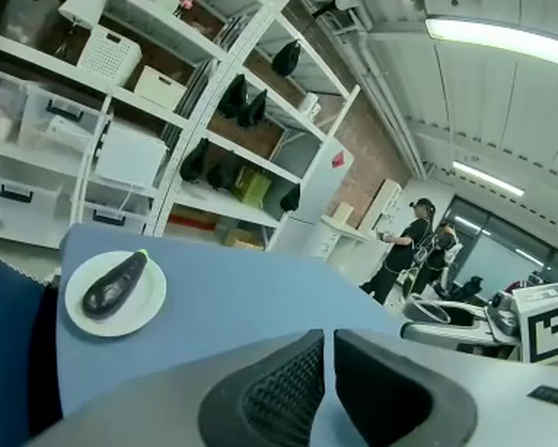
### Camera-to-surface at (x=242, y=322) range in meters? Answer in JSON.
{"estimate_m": 0.34}

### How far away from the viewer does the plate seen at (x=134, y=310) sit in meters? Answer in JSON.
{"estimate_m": 0.25}

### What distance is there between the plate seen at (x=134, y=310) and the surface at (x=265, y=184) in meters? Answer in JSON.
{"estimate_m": 1.71}

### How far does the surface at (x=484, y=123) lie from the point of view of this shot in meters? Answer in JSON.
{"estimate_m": 1.88}

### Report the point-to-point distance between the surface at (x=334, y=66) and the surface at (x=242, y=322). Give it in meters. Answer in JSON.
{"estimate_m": 2.65}

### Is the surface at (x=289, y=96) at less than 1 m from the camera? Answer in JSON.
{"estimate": false}

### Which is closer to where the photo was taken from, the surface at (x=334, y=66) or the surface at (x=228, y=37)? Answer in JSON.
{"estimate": "surface at (x=228, y=37)"}

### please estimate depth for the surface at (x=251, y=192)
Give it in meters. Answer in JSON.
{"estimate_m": 1.88}

